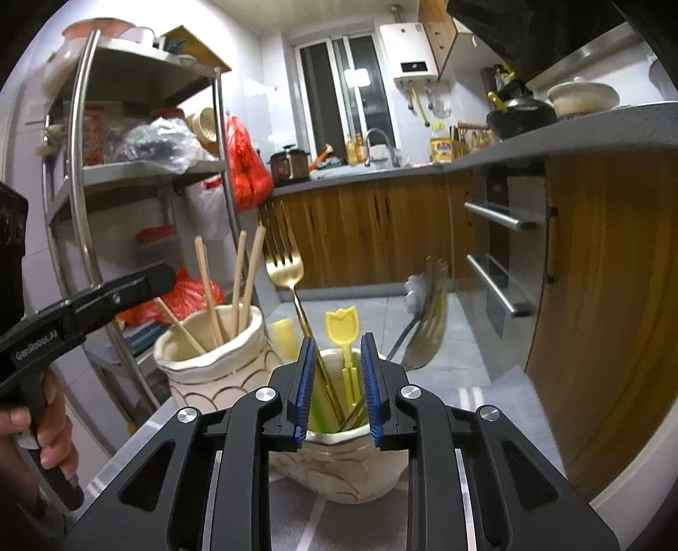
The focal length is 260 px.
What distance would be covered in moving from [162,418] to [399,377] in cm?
30.6

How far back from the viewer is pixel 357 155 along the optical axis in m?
1.904

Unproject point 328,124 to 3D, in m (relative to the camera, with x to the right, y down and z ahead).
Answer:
(-0.095, -1.327, 1.955)

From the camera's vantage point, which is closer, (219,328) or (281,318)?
(219,328)

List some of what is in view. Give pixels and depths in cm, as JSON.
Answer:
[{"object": "ceramic holder", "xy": [339, 471], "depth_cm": 11.1}, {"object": "yellow tulip-topped pick", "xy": [342, 339], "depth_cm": 17.0}]

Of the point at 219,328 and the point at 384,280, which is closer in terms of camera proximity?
the point at 219,328

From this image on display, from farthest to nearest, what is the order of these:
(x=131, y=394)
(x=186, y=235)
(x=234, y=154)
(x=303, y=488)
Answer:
1. (x=234, y=154)
2. (x=186, y=235)
3. (x=131, y=394)
4. (x=303, y=488)

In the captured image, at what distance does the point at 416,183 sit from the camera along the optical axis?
1.369 metres

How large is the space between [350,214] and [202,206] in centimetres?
86.9

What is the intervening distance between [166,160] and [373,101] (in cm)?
191.2

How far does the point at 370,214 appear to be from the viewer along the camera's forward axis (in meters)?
1.490

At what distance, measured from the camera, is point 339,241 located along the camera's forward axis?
159.0 centimetres

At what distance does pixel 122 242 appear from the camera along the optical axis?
669 mm

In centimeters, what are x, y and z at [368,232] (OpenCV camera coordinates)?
(17.3, -28.0, 153.3)

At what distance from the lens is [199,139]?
3.370 ft

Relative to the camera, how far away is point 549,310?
1.299 feet

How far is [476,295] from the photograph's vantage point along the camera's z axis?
100.7 centimetres

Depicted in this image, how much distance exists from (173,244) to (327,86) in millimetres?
1934
